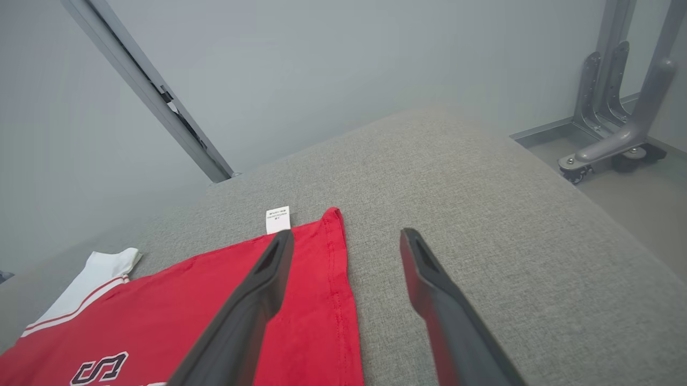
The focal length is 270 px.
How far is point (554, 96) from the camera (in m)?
0.642
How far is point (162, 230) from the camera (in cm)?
36.7
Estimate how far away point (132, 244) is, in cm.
36.8
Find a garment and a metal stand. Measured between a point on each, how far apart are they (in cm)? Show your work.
Garment: pixel (122, 344), depth ≈ 23.2 cm
Metal stand: pixel (612, 110), depth ≈ 65.3 cm
Gap across the image ≈ 96.9 cm
Depth gap = 65.3 - 23.2 = 42.1 cm
Total distance = √(gap across the image² + depth gap²) = √(96.9² + 42.1²) = 105.7 cm
